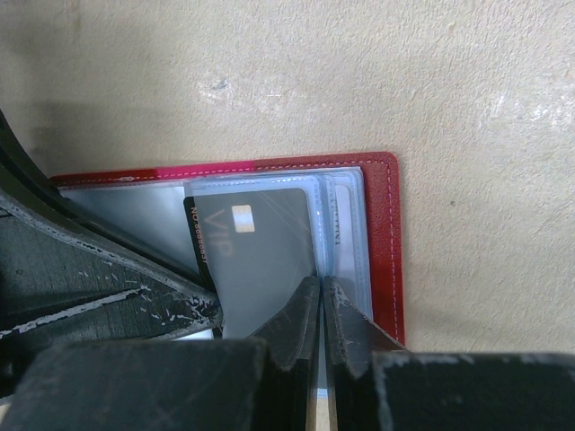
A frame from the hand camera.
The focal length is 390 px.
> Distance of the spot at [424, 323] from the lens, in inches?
6.1 inches
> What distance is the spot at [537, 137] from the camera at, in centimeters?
12.6 centimeters
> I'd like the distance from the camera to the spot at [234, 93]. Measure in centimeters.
15.9 centimeters
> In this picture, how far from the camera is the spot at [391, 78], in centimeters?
13.8 centimeters
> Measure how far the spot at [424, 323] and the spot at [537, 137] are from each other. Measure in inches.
3.3 inches
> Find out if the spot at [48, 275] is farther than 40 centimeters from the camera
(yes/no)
no
